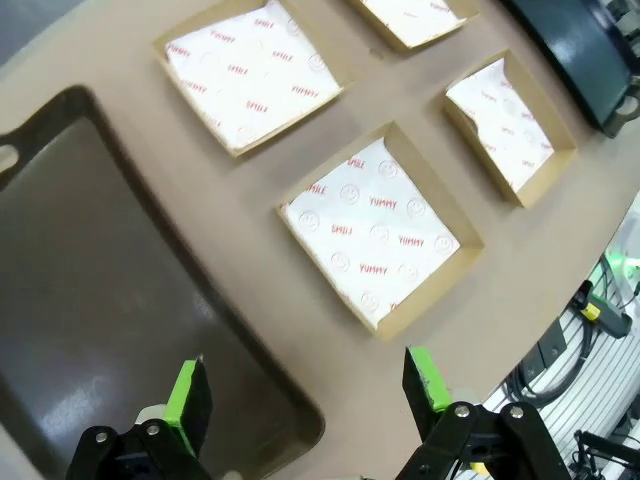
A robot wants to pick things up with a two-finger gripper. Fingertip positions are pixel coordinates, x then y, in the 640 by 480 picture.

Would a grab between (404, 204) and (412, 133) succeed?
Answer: Yes

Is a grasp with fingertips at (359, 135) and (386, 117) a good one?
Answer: No

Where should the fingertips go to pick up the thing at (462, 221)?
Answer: [[422, 221], [451, 185]]

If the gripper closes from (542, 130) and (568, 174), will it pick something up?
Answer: Yes

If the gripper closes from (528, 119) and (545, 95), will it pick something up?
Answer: Yes

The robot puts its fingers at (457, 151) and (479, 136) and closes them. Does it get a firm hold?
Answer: Yes

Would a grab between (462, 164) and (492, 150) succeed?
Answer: Yes

